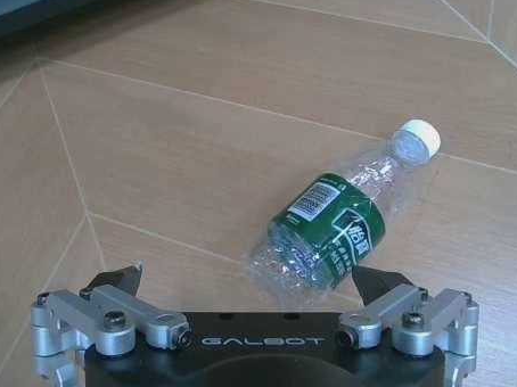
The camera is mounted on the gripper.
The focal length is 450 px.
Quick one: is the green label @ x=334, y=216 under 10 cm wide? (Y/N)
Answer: Y.
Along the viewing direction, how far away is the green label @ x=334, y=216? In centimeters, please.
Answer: About 28.2 cm.
